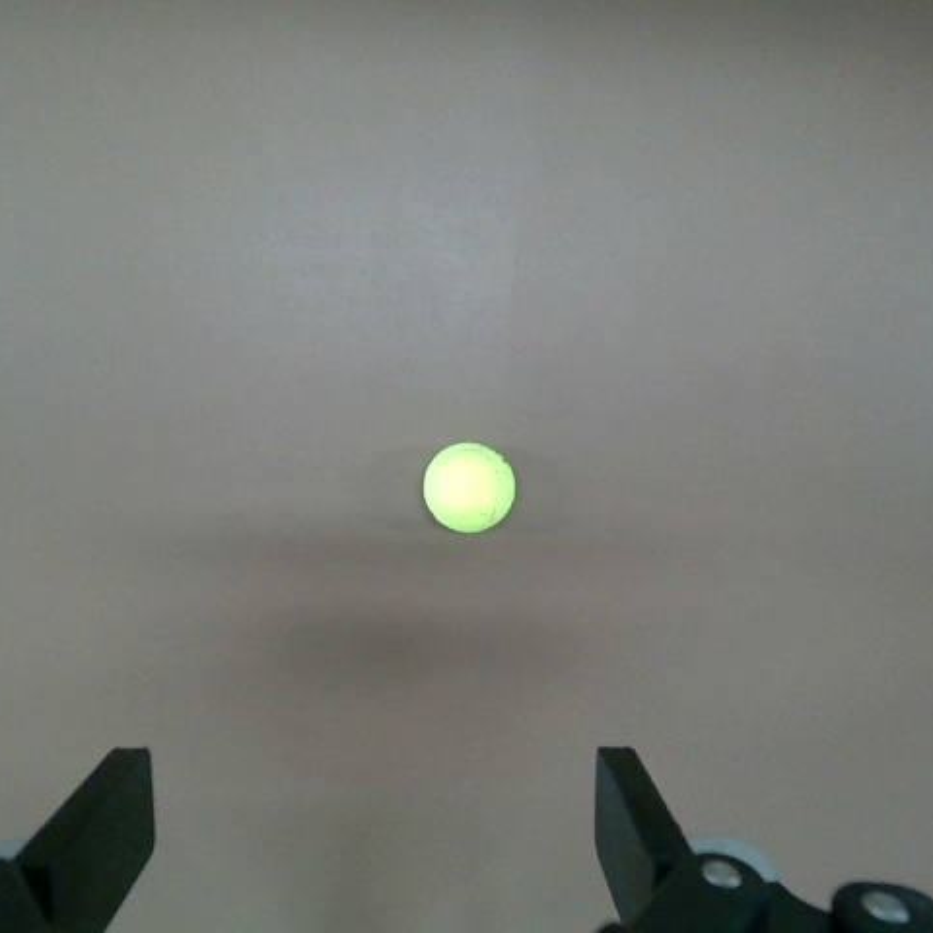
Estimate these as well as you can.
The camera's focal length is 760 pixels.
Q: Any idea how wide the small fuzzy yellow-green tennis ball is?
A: ~64mm
